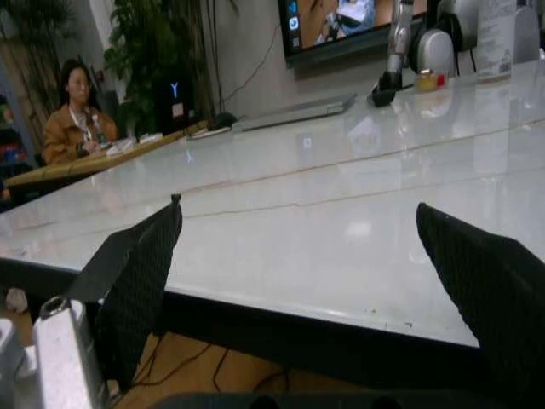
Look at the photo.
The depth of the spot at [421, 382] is 12.5 cm.
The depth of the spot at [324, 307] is 14.2 cm.
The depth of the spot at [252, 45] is 255.2 cm.
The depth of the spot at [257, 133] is 64.4 cm.
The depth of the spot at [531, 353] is 6.7 cm.
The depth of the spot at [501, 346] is 7.6 cm.
